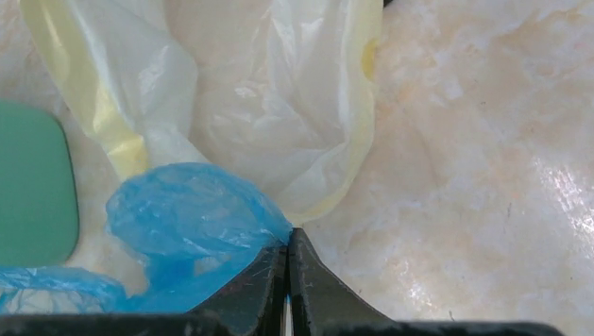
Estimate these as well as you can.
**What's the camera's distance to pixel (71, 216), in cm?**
About 42 cm from the camera.

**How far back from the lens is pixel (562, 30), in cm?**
Its depth is about 27 cm.

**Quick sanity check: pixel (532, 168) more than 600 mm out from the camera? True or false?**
false

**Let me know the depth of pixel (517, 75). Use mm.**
Its depth is about 278 mm.

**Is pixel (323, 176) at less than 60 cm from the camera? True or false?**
true

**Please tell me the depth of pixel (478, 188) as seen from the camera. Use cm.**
It's about 28 cm away.

